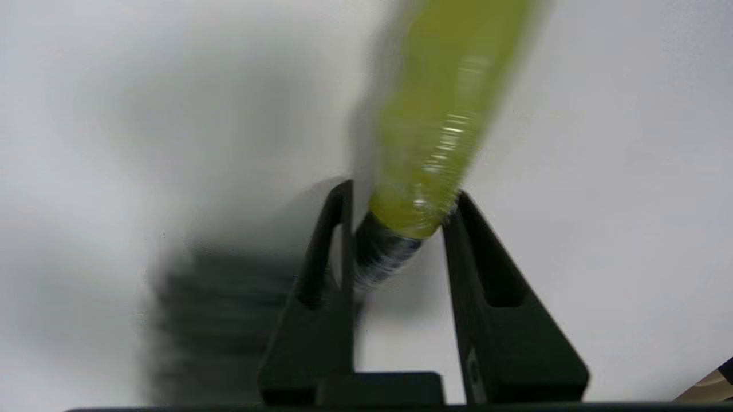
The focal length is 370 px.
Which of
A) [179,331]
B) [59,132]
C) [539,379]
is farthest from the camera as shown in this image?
[179,331]

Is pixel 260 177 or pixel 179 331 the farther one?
pixel 179 331

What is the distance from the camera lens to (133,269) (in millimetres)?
157

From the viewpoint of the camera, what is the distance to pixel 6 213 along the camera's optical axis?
0.470 ft

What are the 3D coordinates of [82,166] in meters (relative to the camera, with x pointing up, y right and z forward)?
(0.016, -0.104, 0.131)

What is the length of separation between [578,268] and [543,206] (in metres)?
0.035

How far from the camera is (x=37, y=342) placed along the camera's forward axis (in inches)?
7.33

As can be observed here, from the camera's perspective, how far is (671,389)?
0.184m

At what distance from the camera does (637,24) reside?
0.327ft

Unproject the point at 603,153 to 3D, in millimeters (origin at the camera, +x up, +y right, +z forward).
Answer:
(19, 76, 119)

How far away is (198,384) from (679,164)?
9.35 inches

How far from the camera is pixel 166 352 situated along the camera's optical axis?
7.33 inches

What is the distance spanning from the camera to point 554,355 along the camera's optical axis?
0.067 meters

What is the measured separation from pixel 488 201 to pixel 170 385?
0.639 feet

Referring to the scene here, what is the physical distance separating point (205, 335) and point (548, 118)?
0.572ft

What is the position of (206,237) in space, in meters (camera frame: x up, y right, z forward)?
(-0.010, -0.065, 0.145)

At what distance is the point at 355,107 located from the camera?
11.5cm

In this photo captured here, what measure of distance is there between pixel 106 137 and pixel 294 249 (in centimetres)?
7.5

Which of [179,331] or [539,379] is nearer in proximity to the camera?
[539,379]

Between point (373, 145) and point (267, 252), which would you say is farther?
point (267, 252)

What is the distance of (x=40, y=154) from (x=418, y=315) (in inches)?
6.18

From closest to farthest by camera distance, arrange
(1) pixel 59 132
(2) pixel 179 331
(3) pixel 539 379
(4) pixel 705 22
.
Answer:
1. (3) pixel 539 379
2. (4) pixel 705 22
3. (1) pixel 59 132
4. (2) pixel 179 331

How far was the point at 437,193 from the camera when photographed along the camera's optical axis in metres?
0.090
